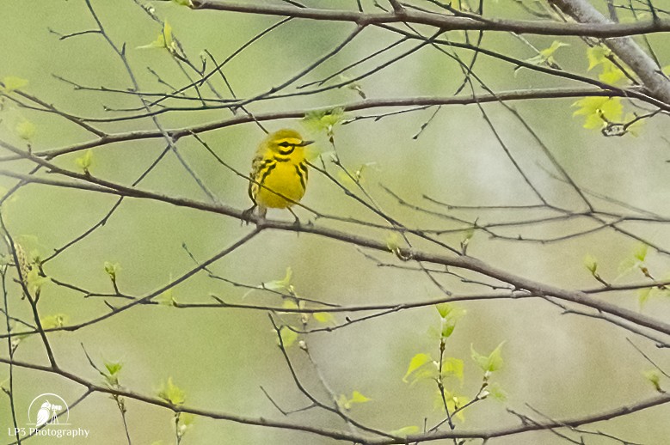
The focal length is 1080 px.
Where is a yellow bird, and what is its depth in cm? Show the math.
Position in the image: (278, 173)
Edges: (263, 217), (292, 130)
Size in pixels = √((292 − 263)² + (217 − 130)²) = 92 px
Physical size ≈ 7.8 cm
Depth = focal length × physical size ÷ size in pixels = 1080 × 7.8 ÷ 92 = 91.6 cm
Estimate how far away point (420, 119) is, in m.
0.99
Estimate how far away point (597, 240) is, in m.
0.96
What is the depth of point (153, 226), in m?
0.94
